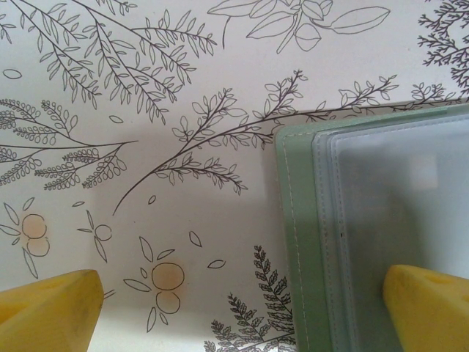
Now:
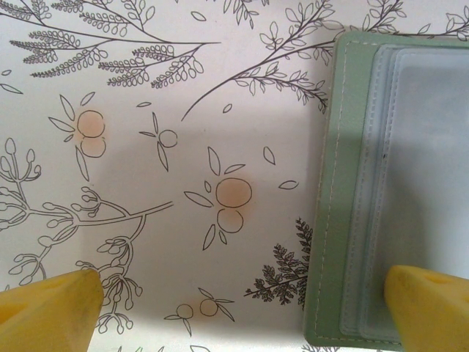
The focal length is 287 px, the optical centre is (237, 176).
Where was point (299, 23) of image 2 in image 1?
[206, 114]
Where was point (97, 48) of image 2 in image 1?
[31, 158]
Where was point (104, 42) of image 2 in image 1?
[37, 152]
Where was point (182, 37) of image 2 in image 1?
[104, 140]
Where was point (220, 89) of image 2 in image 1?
[143, 182]
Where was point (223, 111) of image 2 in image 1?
[149, 203]
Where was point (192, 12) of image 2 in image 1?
[110, 116]
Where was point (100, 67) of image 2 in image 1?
[36, 174]
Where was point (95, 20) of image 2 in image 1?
[27, 133]
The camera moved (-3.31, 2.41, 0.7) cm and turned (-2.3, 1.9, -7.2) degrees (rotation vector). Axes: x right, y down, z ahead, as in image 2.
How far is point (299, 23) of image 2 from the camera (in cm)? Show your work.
Match in image 1: (206, 114)
Lens distortion: small
Corrected for the turn = (206, 114) rotated by (2.3, -1.9, 7.2) degrees = (205, 98)
Shift in x = 205 - 299 = -94 px
Pixels from centre = 205 - 237 = -32 px
Depth = (focal length * move right - pixels from centre * move ahead) / shift = (287 * (-3.31) - (-32) * 0.7) / (-94) = (-949.97 - (-22.4)) / (-94) = -927.57 / (-94) = 9.9 cm
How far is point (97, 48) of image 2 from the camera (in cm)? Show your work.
Match in image 1: (31, 158)
Lens distortion: small
Corrected for the turn = (31, 158) rotated by (2.3, -1.9, 7.2) degrees = (20, 119)
Shift in x = 20 - 97 = -77 px
Pixels from centre = 20 - 237 = -217 px
Depth = (focal length * move right - pixels from centre * move ahead) / shift = (287 * (-3.31) - (-217) * 0.7) / (-77) = (-949.97 - (-151.9)) / (-77) = -798.07 / (-77) = 10.4 cm
